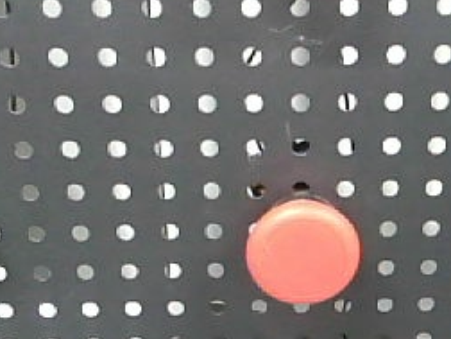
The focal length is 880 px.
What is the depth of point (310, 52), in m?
0.29
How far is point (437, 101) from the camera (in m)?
0.30
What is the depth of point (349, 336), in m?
0.34
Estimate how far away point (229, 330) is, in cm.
33.7
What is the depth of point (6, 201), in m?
0.31
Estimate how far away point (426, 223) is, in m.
0.32
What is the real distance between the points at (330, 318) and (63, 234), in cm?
10.3
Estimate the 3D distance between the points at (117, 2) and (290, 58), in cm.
5.8
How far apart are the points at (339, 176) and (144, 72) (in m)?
0.07
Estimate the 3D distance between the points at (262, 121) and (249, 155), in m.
0.01
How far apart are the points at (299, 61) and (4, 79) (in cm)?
9.8
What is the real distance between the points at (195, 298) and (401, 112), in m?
0.10
